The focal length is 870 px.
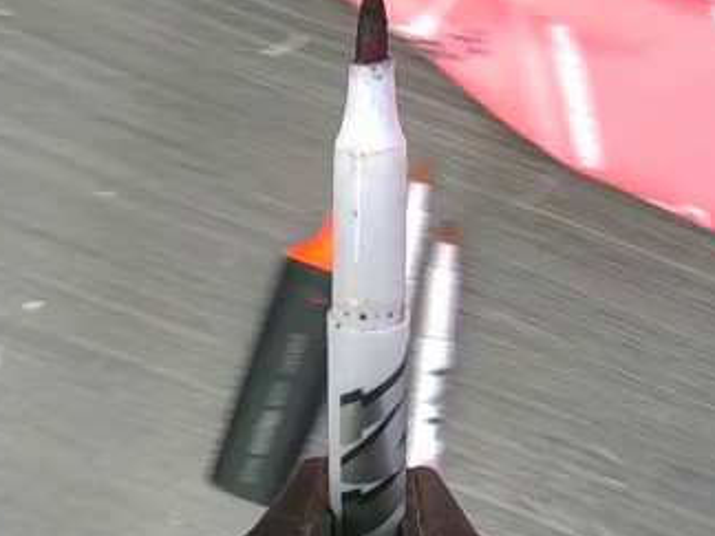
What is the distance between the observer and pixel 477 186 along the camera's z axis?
10.78 inches

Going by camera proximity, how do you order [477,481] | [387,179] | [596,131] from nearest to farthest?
[387,179] → [596,131] → [477,481]

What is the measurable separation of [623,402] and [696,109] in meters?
0.091

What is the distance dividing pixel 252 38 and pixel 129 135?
0.159 ft

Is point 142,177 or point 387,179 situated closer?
point 387,179

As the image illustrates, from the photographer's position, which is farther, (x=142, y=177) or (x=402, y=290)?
(x=142, y=177)

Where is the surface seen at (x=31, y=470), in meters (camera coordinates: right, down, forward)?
(-0.102, 0.063, 0.268)

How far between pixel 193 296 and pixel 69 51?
8.4cm

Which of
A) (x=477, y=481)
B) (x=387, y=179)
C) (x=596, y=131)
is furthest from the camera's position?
(x=477, y=481)

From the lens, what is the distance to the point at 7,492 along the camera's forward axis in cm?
26.7

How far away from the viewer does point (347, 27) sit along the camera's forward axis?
0.911ft

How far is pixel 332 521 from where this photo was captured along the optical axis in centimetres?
11.1

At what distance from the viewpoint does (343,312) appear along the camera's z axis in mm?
105

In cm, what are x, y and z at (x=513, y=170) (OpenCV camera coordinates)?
(4.9, -3.0, 27.4)

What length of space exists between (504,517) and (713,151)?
0.124 meters

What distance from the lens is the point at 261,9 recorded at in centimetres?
27.9

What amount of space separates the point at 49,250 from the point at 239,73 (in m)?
0.080

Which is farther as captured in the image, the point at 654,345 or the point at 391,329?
the point at 654,345

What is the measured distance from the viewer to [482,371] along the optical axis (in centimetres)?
26.9

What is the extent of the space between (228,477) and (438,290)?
0.085 metres

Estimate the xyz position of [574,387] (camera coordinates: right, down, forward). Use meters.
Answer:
(0.068, 0.037, 0.268)

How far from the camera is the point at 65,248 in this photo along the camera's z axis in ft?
0.897

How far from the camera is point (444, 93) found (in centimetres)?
27.6
